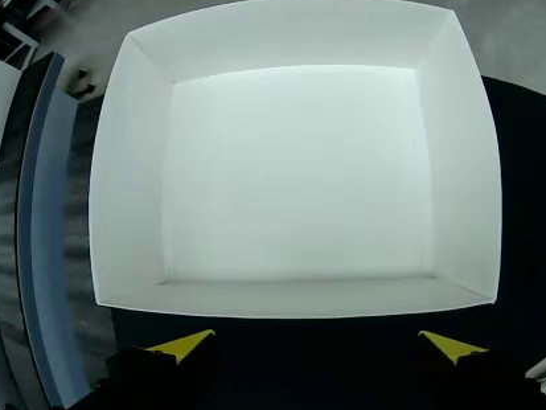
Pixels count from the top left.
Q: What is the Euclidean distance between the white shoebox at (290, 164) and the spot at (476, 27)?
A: 35.4 centimeters.
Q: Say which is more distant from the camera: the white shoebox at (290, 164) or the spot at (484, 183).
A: The white shoebox at (290, 164).
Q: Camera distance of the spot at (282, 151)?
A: 35.5 centimeters.
